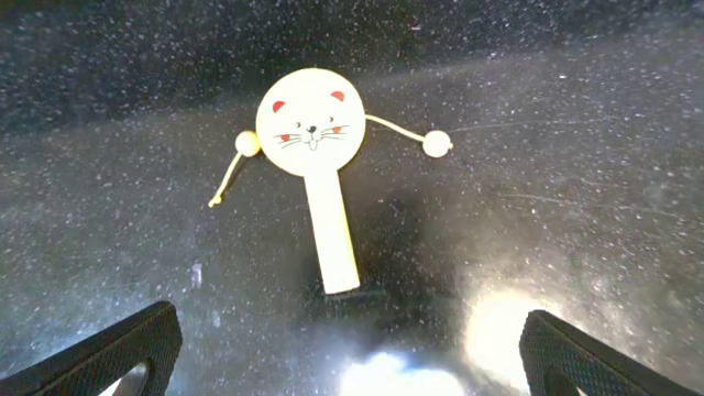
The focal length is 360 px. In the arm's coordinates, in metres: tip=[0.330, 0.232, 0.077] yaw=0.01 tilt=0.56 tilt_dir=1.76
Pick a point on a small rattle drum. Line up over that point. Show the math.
Small rattle drum: pixel (314, 139)
Going straight down, the gripper lands at: (368, 275)
Gap right in the image ~ -0.024 m
Gap up in the image ~ 0.062 m
Image right, in the arm's axes = (cos(yaw), sin(yaw)) = (cos(0.01), sin(0.01)) = (1.000, 0.010)
Image up, in the arm's axes = (-sin(yaw), cos(yaw)) = (-0.010, 1.000)
Move = gap right * image right + gap up * image up = -0.024 * (1.000, 0.010) + 0.062 * (-0.010, 1.000) = (-0.025, 0.062) m
New position = tip + move = (0.330, 0.232) + (-0.025, 0.062) = (0.305, 0.294) m
Distance to move = sqrt((-0.025)**2 + 0.062**2) = 0.067 m
Already lined up (within 0.02 m)? 0.067 >= 0.02, so no
